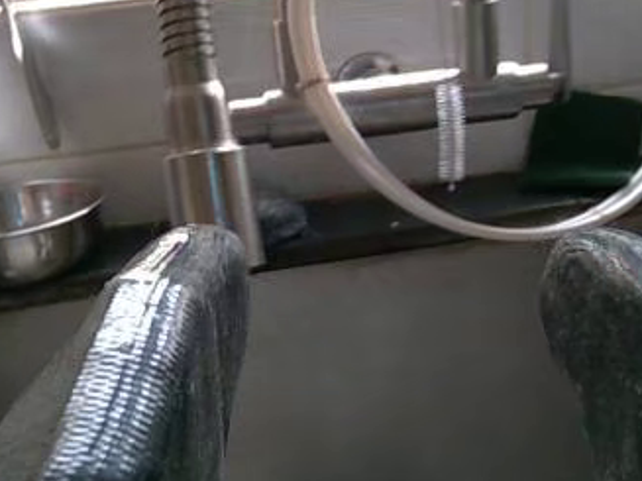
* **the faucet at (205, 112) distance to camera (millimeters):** 213
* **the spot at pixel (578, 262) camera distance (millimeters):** 95
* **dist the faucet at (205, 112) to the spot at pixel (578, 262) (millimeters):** 139
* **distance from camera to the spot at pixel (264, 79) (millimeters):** 414
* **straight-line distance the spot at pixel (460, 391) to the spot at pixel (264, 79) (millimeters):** 211
